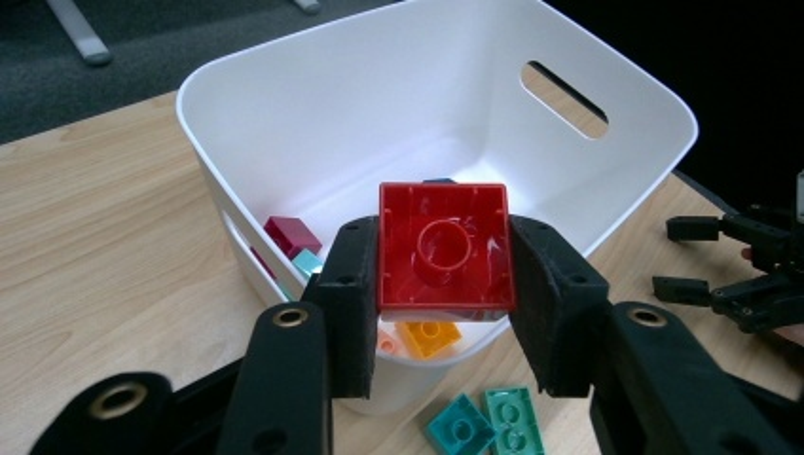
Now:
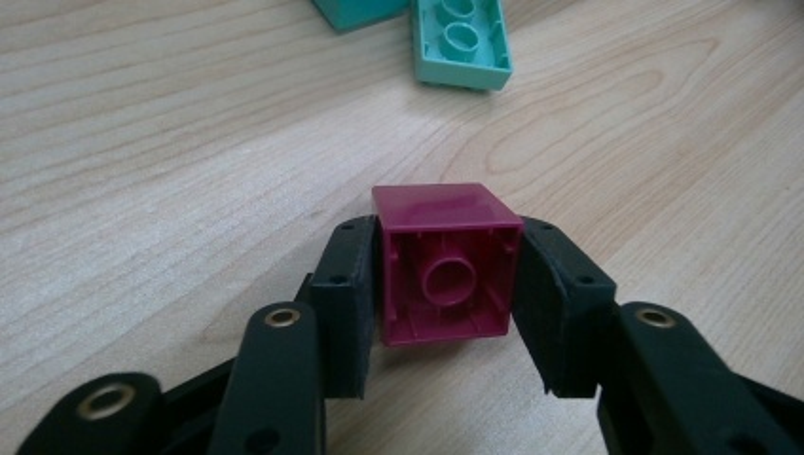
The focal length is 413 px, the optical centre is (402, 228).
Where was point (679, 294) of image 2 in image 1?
out of view
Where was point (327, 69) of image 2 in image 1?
out of view
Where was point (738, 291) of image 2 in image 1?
out of view
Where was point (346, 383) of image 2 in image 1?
on the gripper
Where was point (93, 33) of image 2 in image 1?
out of view
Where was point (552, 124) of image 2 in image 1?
out of view
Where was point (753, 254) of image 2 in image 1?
out of view
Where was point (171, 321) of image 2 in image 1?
out of view
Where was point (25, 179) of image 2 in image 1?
out of view
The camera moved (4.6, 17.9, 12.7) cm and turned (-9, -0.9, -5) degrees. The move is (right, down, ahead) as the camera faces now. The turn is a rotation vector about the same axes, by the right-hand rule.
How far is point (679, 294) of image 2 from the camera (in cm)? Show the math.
Match in image 1: out of view, so can't triangulate
Depth by eye ~ 13.4 cm
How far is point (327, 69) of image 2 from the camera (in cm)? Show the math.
Match in image 1: out of view, so can't triangulate
Depth by eye ~ 13.9 cm
